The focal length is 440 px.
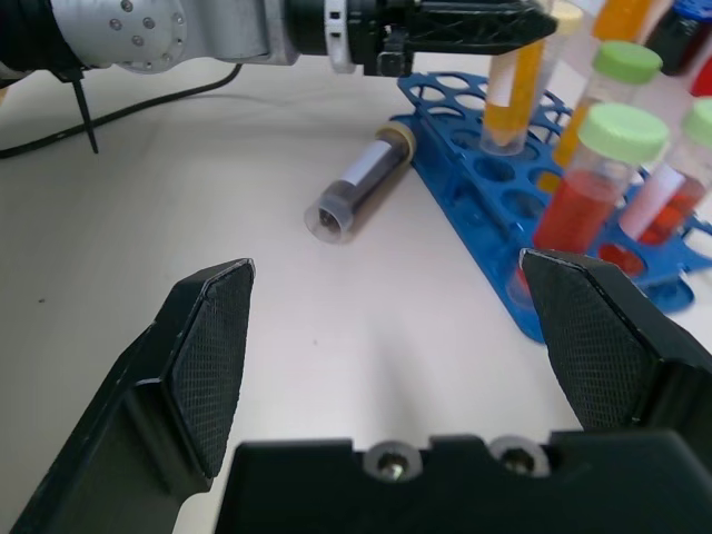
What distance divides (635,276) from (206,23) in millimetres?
275

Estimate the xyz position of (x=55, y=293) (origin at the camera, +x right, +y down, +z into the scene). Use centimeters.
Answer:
(-15.5, 1.4, 22.7)

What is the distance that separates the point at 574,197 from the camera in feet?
0.68

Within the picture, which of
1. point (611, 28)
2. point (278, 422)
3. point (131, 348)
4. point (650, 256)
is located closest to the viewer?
point (131, 348)

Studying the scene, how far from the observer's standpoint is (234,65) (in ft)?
1.38

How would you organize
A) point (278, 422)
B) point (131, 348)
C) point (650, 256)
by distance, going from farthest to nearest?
point (650, 256) → point (278, 422) → point (131, 348)

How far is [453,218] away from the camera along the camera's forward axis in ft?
1.00

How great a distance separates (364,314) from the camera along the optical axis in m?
0.25

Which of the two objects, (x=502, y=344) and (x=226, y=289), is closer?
(x=226, y=289)

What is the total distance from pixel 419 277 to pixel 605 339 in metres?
0.20

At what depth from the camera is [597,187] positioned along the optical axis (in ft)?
0.65

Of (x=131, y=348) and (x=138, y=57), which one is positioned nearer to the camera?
(x=131, y=348)

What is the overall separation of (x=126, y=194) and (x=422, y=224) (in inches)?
7.79

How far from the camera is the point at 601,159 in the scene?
0.617ft

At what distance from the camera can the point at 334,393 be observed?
0.21m

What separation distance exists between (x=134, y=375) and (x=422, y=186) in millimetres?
296

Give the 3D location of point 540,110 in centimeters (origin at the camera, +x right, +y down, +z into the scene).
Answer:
(14.6, -12.1, 33.8)

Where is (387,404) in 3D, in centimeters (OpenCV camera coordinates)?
(1.7, 6.7, 21.2)

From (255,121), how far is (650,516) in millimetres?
367

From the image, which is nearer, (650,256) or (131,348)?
(131,348)

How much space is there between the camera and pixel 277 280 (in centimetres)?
25.3

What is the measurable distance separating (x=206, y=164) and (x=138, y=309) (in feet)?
0.43

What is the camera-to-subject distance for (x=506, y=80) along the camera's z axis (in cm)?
25.6
